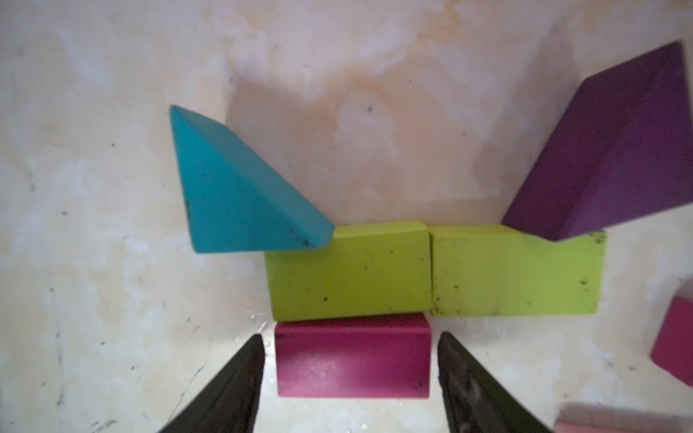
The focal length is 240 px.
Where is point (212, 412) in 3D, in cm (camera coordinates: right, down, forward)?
(-3.6, 4.9, 6.4)

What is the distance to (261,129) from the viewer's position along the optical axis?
9.6 centimetres

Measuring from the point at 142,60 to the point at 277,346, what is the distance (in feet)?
0.38

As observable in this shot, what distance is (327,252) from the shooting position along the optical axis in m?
0.09

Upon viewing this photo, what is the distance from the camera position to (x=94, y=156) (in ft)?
0.33

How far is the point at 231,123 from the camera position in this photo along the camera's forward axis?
0.317 ft

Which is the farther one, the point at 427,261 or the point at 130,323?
the point at 130,323

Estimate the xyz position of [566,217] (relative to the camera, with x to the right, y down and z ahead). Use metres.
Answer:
(0.065, 0.001, 0.072)

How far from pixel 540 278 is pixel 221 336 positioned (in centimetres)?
13.2

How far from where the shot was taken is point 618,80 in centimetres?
7.6

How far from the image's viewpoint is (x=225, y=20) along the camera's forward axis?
0.302 ft

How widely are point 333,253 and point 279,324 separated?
35 mm

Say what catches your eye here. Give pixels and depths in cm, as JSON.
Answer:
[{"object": "purple wedge", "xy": [614, 157], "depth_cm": 6.8}, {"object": "teal wedge", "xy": [232, 195], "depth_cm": 7.1}, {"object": "magenta block", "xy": [352, 356], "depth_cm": 9.3}]

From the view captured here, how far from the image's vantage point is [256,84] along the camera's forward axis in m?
0.09

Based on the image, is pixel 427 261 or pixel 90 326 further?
pixel 90 326

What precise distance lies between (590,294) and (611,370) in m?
0.05

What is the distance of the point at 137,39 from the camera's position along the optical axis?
0.307 feet
